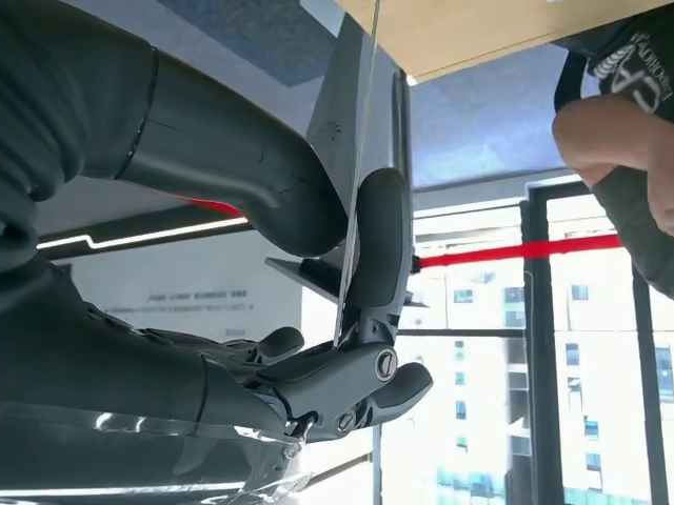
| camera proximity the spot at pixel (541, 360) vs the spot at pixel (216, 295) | the spot at pixel (541, 360) |
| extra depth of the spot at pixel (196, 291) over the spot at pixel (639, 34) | 3.19 m |
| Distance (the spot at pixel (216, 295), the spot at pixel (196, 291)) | 0.24 m |
